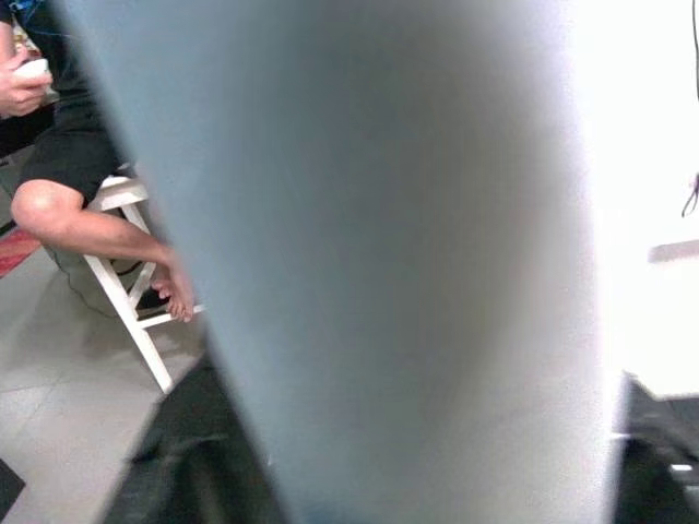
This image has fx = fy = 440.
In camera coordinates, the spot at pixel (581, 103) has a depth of 4.4 cm.
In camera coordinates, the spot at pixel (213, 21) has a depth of 4.5 cm.
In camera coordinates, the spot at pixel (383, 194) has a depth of 4.9 cm.
